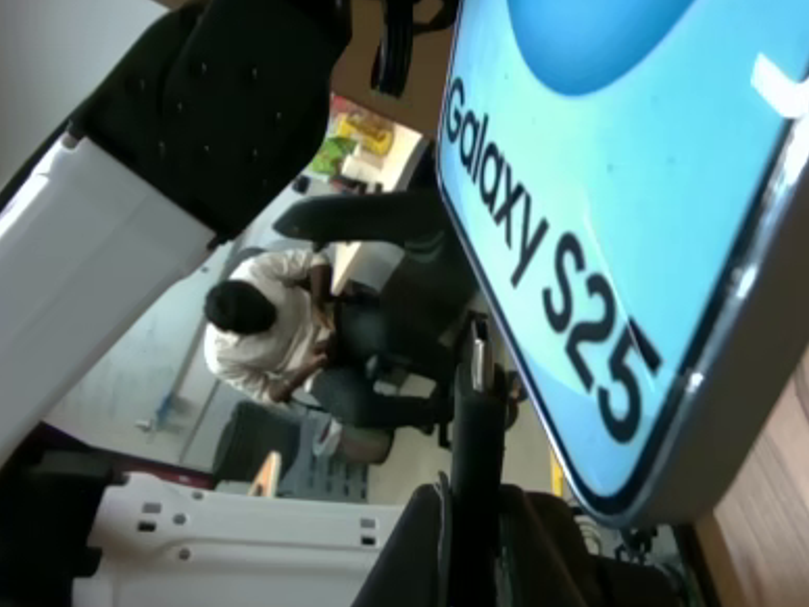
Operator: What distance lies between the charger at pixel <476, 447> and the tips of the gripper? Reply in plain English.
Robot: The gap between the jaw tips and the charger at pixel <476, 447> is about 1.4cm.
